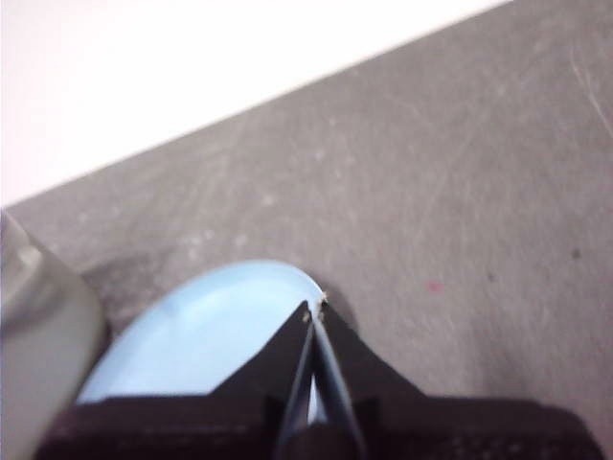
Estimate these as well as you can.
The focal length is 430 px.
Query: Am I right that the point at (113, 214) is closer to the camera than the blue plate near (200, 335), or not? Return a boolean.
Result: False
